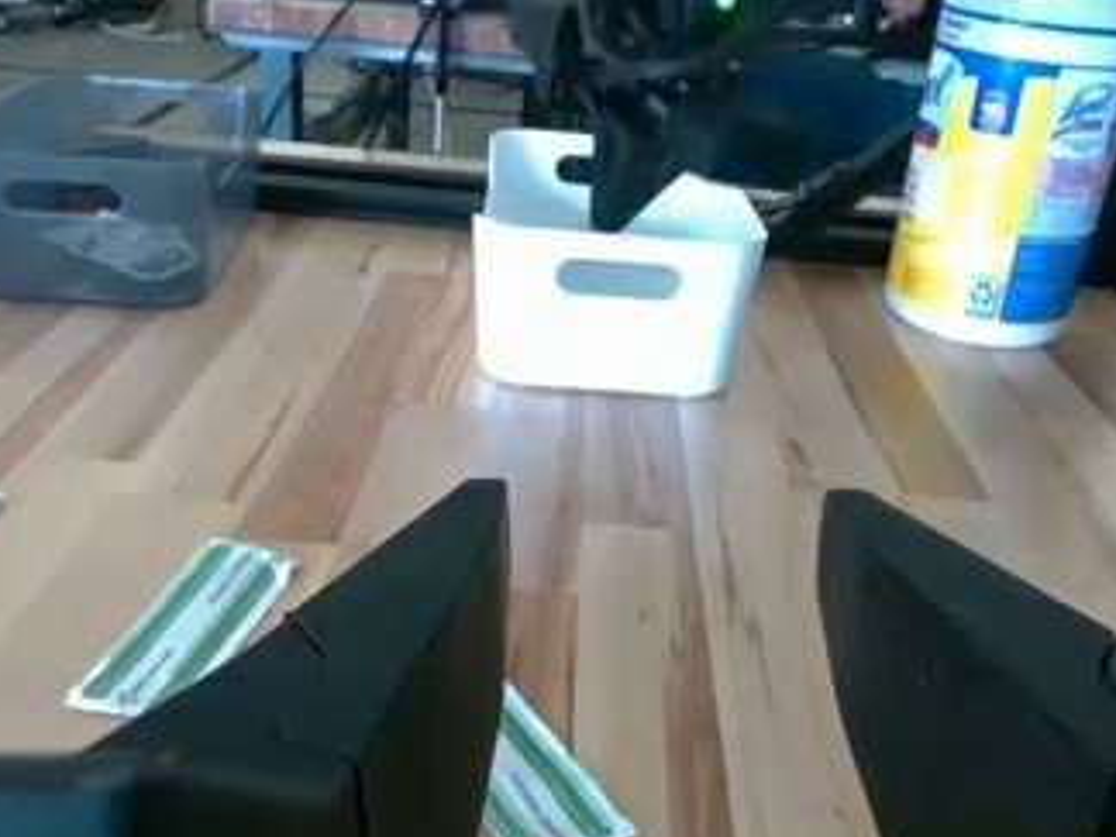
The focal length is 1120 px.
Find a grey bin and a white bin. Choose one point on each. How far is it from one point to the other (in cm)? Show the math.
Grey bin: at (101, 167), depth ≈ 53.9 cm
White bin: at (614, 308), depth ≈ 52.2 cm
Offset across the image ≈ 25.8 cm
Depth offset = 53.9 − 52.2 = 1.7 cm
Straight-line distance = √(offset across the image² + depth offset²) = √(25.8² + 1.7²) = 25.9 cm
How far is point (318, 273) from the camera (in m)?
0.664
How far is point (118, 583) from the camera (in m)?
0.376
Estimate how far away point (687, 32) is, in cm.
44.5
